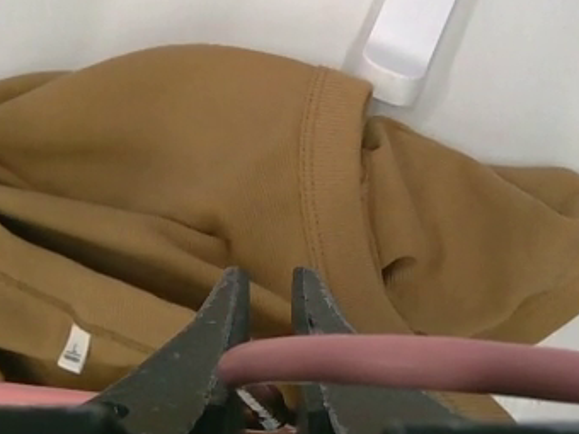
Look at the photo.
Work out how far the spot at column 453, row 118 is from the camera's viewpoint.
About 30.2 cm.
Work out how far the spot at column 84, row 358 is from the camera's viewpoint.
About 25.1 cm.
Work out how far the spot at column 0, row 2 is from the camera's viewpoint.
About 31.3 cm.
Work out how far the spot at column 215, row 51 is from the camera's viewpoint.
About 28.1 cm.
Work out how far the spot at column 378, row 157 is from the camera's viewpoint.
About 26.8 cm.
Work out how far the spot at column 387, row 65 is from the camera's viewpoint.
About 28.4 cm.
